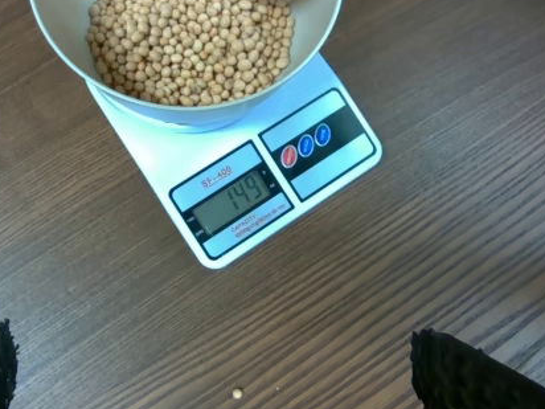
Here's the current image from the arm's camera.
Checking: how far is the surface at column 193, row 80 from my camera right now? The surface at column 193, row 80 sits about 0.26 meters away.
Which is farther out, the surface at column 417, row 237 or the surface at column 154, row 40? My answer is the surface at column 417, row 237.
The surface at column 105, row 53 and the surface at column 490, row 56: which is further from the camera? The more distant is the surface at column 490, row 56.
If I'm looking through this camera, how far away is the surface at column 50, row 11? Around 0.22 meters.
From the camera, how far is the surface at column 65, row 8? Estimated at 0.23 meters.
